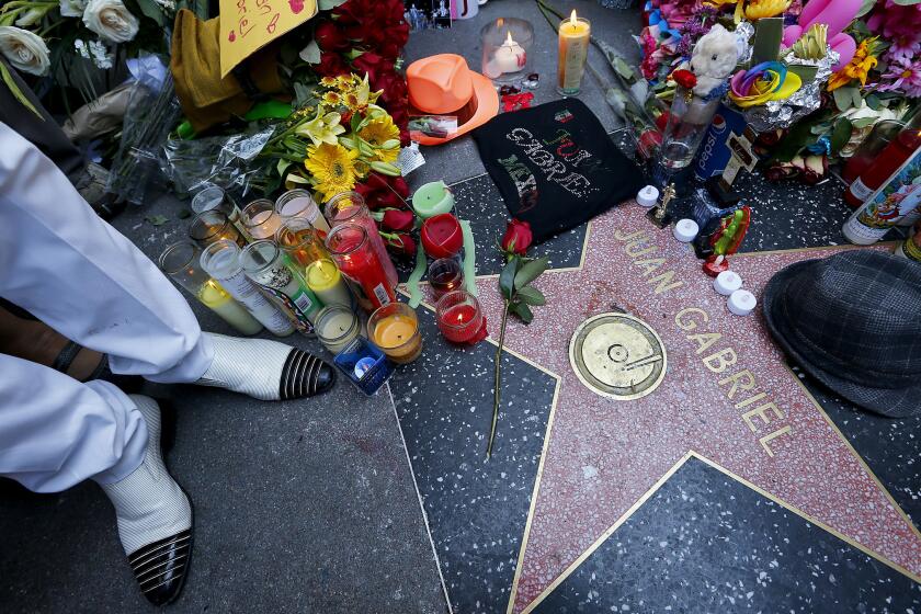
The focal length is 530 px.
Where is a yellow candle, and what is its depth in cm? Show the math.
Position in the image: (572, 54)
Edge pixels: (567, 94), (575, 10)
Size in the image = sqrt((575 - 567)**2 + (94 - 10)**2) = 84 px
Actual size ~ 17.4 cm
Depth = focal length * actual size / size in the image = 530 * 17.4 / 84 = 109.8 cm
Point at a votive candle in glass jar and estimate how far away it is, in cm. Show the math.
Position in the image: (205, 285)
Edge pixels: (167, 248), (254, 333)
Size in the image = sqrt((254 - 167)**2 + (333 - 248)**2) = 122 px
Actual size ~ 18.8 cm
Depth = focal length * actual size / size in the image = 530 * 18.8 / 122 = 81.7 cm
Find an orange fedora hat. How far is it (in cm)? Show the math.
Position in the image: (450, 93)
Edge pixels: (406, 69), (493, 116)
Size in the image = sqrt((493 - 406)**2 + (116 - 69)**2) = 99 px
Actual size ~ 20.1 cm
Depth = focal length * actual size / size in the image = 530 * 20.1 / 99 = 107.6 cm
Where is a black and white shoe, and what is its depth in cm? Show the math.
Position in the image: (152, 518)
Edge pixels: (141, 397), (163, 603)
Size in the image = sqrt((163 - 141)**2 + (603 - 397)**2) = 207 px
Actual size ~ 28.9 cm
Depth = focal length * actual size / size in the image = 530 * 28.9 / 207 = 74.0 cm
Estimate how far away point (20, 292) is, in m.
0.621
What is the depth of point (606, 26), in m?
1.264
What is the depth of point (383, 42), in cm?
91.4
